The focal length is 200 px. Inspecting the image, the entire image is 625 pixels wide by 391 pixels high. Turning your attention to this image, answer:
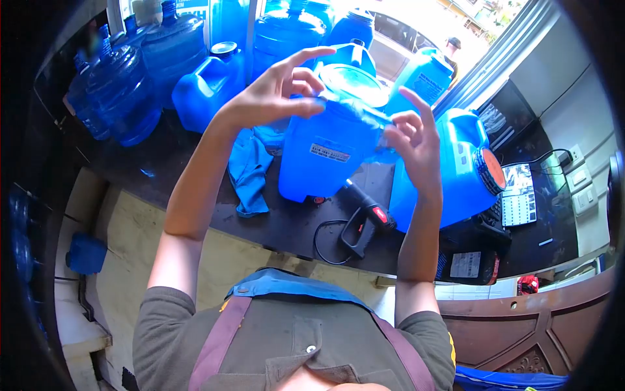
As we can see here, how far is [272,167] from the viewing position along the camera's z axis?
0.65 m

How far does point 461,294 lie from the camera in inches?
48.93

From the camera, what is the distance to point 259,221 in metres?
0.58

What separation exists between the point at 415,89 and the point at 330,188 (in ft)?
2.01

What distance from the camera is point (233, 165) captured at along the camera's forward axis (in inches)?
23.93

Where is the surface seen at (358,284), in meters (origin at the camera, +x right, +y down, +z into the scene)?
(0.321, 0.659, 1.447)

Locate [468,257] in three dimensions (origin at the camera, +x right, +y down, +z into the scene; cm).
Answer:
(59.6, 22.5, 60.1)

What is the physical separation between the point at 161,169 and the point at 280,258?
0.98 m

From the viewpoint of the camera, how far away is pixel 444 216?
1.666ft

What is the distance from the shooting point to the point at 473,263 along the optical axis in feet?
1.84

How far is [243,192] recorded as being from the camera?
0.59m

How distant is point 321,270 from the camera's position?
1.43 meters

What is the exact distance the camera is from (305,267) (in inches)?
54.98

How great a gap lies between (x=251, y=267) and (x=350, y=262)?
0.99 metres

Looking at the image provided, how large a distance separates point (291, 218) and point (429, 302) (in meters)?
0.46

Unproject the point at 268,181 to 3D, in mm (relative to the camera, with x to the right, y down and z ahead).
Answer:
(-157, -62, 636)
